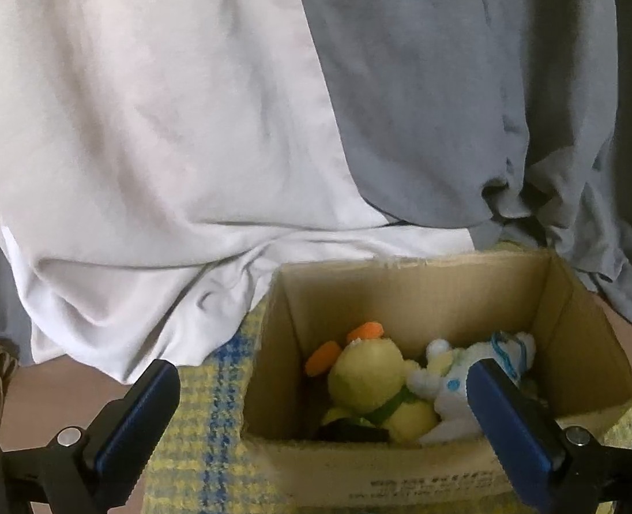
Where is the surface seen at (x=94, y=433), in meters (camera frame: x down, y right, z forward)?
(0.043, -0.055, 0.067)

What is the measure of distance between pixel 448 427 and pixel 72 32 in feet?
1.497

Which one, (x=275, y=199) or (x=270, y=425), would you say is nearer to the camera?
(x=270, y=425)

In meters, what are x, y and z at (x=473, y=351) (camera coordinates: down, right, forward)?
(0.074, 0.122, 0.251)

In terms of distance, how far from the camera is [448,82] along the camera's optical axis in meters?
0.297

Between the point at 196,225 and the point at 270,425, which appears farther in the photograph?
the point at 196,225

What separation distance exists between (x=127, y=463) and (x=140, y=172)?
1.052 ft

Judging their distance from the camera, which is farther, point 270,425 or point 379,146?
point 379,146

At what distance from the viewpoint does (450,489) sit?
0.645ft

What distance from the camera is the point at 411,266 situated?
26.4 cm

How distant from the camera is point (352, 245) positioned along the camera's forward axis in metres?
0.456

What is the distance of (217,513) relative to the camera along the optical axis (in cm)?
24.7

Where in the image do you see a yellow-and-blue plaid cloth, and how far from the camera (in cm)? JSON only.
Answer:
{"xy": [200, 475], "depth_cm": 28.0}

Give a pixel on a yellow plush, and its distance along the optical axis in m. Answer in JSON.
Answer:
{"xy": [367, 378], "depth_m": 0.268}

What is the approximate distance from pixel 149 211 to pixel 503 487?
16.04 inches

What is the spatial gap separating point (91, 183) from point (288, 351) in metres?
0.226

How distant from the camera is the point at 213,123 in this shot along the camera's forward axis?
0.303 metres

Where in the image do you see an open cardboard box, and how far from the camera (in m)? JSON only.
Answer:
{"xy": [384, 473], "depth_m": 0.171}

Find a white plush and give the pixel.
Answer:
(465, 365)

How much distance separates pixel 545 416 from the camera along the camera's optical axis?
2.79 inches

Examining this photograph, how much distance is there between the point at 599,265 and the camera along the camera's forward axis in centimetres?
36.6
